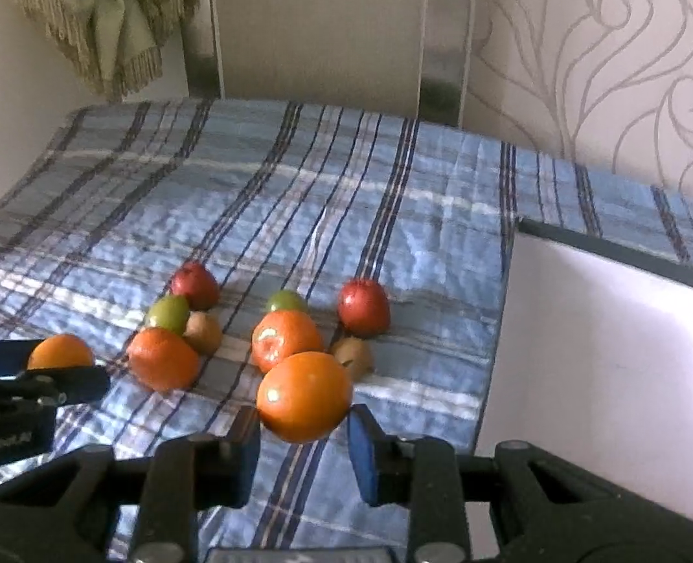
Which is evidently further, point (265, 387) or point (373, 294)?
point (373, 294)

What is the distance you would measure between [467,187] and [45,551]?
1.470ft

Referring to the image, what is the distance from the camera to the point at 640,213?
43.5 centimetres

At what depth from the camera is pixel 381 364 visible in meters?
0.277

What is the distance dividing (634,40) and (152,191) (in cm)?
60.3

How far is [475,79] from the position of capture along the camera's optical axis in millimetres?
591

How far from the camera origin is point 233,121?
1.643 feet

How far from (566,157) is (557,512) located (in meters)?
0.652

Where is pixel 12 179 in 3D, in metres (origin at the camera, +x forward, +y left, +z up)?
(0.512, 0.433, 0.140)

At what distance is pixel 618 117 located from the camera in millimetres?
550

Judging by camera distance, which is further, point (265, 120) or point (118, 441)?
point (265, 120)

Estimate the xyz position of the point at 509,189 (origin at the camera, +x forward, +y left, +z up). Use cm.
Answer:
(44.8, -16.0, 9.0)

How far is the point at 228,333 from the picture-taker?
0.959 ft

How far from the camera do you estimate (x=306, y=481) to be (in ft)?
0.689

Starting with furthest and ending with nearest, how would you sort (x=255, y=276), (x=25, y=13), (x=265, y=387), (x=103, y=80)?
(x=103, y=80) > (x=25, y=13) > (x=255, y=276) > (x=265, y=387)

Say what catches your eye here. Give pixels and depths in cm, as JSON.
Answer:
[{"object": "grey box", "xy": [611, 368], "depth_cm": 27.2}]

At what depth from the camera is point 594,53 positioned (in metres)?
0.511

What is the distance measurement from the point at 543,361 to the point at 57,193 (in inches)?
18.29
